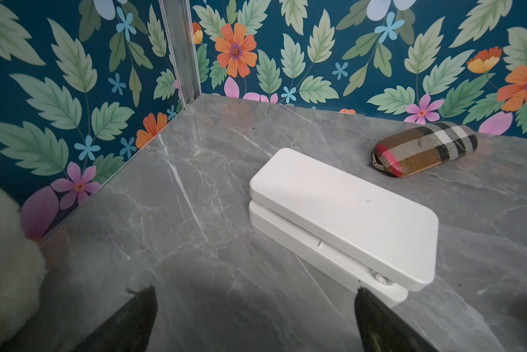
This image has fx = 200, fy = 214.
> What length does the checked roll have? Reply in plain English.
Along its longest axis, the checked roll measures 0.147 metres.
> How much is the width of the shut white box? Reply in plain English.
From the image, the width of the shut white box is estimated at 0.085 metres.
> Estimate how far from the lens the checked roll is. Reply in plain English.
Looking through the camera, the checked roll is about 0.256 metres away.
> Estimate the distance between the camera and the shut white box. Reply in plain English.
The shut white box is at a depth of 0.159 metres.
> Quick one: is the checked roll under 0.09 metres wide?
yes
